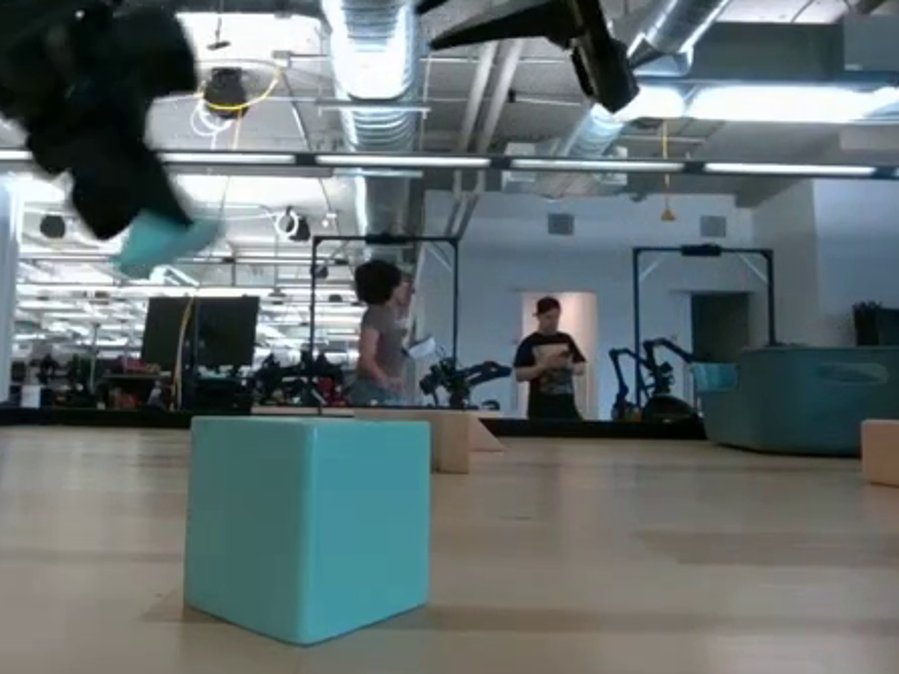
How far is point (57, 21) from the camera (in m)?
0.280
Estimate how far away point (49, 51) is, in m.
0.297
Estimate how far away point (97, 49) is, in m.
0.350
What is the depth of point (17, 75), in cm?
30.8
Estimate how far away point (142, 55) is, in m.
0.367
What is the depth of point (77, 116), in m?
0.319
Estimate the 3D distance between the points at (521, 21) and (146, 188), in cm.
22.0
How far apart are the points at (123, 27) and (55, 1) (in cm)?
8.4
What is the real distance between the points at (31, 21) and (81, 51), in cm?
7.5
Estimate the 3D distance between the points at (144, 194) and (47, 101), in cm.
6.3
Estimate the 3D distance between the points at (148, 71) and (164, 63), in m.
0.011
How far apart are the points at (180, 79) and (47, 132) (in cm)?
10.9
